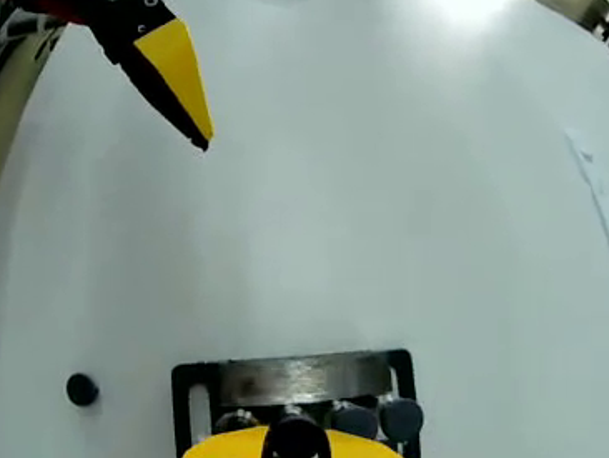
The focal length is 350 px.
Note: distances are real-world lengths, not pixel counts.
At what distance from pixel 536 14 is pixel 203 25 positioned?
2.176 ft

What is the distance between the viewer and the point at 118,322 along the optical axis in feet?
0.593

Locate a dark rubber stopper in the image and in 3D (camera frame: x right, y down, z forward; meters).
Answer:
[292,440], at (-0.004, 0.072, 0.106)

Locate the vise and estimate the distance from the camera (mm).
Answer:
(297, 378), 144 mm

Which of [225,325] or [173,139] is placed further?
[173,139]

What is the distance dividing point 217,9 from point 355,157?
0.234 metres

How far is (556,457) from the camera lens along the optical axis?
0.179 meters

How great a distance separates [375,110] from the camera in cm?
27.8

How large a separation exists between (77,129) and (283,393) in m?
0.249

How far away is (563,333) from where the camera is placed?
0.223m

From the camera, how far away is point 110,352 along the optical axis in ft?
0.567

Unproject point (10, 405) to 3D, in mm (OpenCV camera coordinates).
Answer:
(-186, 106, 144)

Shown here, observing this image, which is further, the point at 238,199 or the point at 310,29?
the point at 310,29

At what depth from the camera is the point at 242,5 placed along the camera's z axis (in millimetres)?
326

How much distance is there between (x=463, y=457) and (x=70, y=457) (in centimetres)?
24.5

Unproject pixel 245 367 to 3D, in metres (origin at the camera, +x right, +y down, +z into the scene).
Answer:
(-0.025, 0.060, 0.144)

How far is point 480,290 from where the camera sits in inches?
8.87

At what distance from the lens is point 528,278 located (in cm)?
23.7

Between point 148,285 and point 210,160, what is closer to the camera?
point 148,285
